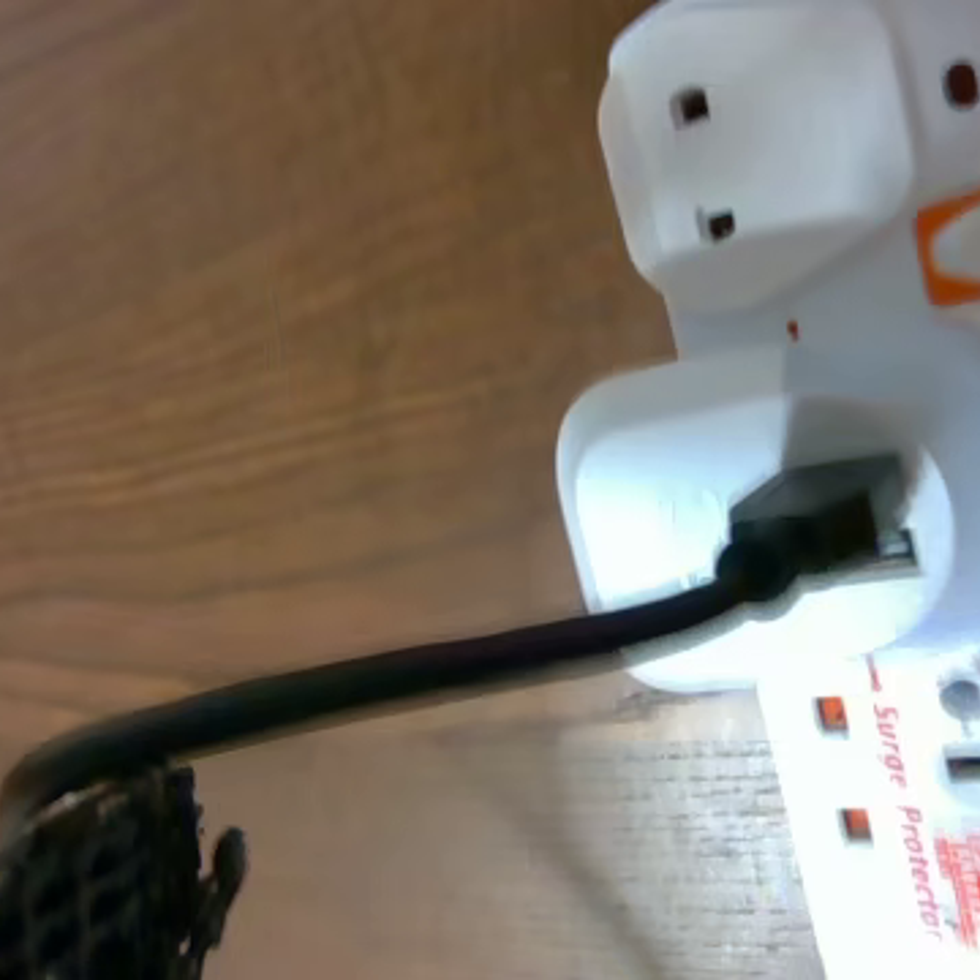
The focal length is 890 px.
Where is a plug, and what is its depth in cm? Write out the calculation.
Position in the image: (755, 123)
Edge pixels: (609, 170), (907, 123)
Apparent size = √((907 − 609)² + (170 − 123)²) = 302 px
Physical size ≈ 4.7 cm
Distance from the camera = focal length × physical size ÷ apparent size = 890 × 4.7 ÷ 302 = 13.9 cm
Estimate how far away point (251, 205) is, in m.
0.215
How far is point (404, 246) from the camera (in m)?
0.201
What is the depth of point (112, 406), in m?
0.250
